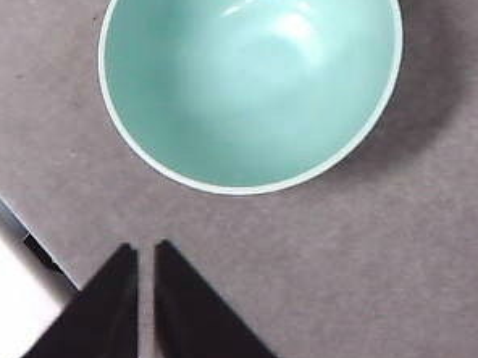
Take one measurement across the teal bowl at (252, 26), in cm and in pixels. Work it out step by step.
Real size ≈ 12.2 cm
Edges: (99, 49), (401, 49)
Size in the image = 401 − 99 = 302 px
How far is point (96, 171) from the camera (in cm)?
35.2
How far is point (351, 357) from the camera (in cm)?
29.5
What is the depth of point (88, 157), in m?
0.35
